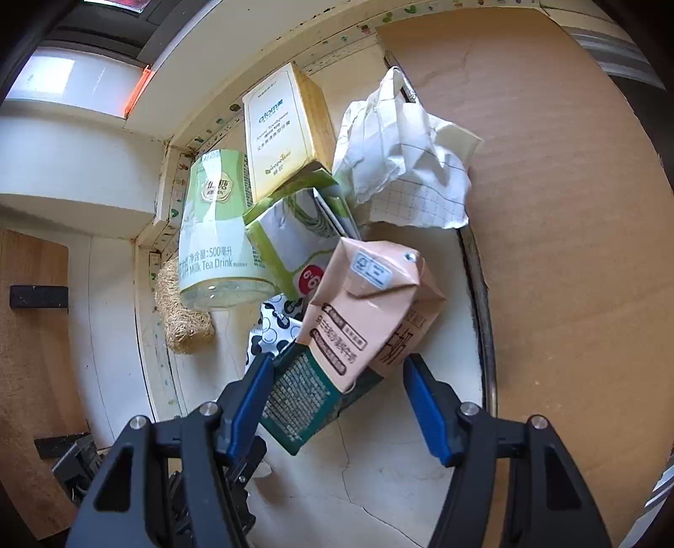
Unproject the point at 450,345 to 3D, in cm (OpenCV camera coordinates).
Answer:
(5.9, 2.9, 12.4)

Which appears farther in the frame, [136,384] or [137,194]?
[136,384]

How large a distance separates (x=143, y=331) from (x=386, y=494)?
1.041 feet

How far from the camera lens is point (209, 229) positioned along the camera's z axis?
13.5cm

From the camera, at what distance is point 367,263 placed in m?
0.095

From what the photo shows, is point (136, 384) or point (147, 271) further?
point (147, 271)

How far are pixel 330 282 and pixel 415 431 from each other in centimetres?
10.2

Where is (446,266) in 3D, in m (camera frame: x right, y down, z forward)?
(0.056, -0.012, 0.126)

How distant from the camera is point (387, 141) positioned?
8.2 cm

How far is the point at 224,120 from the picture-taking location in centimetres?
22.3

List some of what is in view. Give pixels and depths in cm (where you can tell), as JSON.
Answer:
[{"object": "dark green carton", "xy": [299, 405], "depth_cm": 11.1}, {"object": "yellow box", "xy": [282, 131], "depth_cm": 12.6}, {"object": "spotted black-and-white wrapper", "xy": [270, 333], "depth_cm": 13.4}, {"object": "cardboard sheet", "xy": [569, 253]}, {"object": "pink carton", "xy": [371, 308], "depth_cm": 9.5}]

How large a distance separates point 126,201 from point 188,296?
0.171 m

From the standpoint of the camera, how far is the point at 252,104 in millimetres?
148

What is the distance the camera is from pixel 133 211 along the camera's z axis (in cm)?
20.5

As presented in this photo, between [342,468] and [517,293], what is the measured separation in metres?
0.159

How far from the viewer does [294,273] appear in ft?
0.459

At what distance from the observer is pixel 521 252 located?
9.8cm
